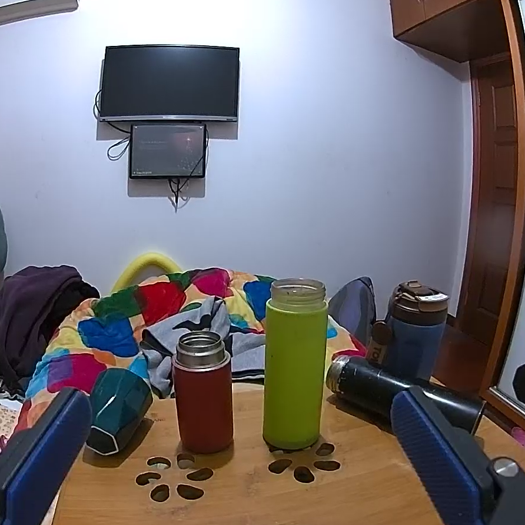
How far should the jaws open to grab the tall green bottle, in millimeters? 60 millimeters or so.
Please compare the tall green bottle and the blue tumbler @ (x=416, y=317) and say which is nearer to the camera. Looks like the tall green bottle.
